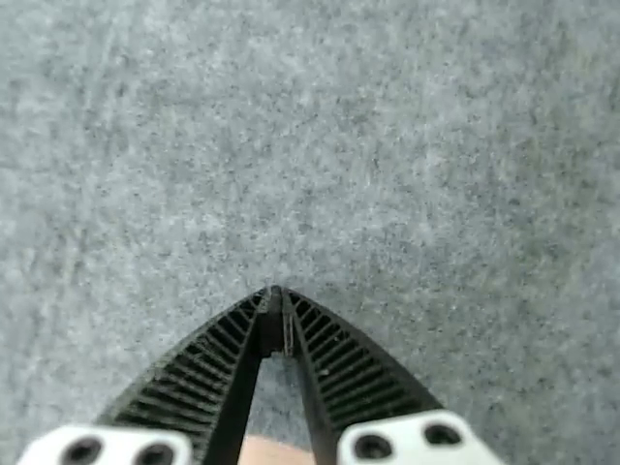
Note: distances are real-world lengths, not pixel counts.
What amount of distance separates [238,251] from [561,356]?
0.340 feet

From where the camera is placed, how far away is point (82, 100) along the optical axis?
0.154 metres

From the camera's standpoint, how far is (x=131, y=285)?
0.150 metres

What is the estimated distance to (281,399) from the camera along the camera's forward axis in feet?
0.449

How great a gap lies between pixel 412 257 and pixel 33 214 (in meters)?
0.130

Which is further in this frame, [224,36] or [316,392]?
[224,36]

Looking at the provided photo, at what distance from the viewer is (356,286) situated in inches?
5.55

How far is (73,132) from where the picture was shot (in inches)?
6.08

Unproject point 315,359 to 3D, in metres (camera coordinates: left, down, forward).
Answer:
(-0.004, 0.029, 0.097)

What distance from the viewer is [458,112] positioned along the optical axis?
0.456ft

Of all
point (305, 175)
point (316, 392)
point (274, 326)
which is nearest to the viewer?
point (316, 392)

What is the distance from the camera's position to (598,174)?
132mm

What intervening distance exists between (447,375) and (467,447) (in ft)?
0.221

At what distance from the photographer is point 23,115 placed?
157 millimetres

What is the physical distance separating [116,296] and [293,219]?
2.59 inches

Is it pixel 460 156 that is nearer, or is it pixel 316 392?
pixel 316 392

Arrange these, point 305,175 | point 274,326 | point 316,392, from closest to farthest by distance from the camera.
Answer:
point 316,392 → point 274,326 → point 305,175

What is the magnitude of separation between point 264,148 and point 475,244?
7.3cm

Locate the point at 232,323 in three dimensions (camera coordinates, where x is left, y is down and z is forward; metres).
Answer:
(0.017, 0.024, 0.111)

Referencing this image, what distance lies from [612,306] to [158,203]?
0.145 m

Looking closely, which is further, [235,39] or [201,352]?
[235,39]

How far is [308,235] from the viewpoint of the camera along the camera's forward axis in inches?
5.66

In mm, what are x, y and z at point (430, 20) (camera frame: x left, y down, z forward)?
(-42, -66, 141)
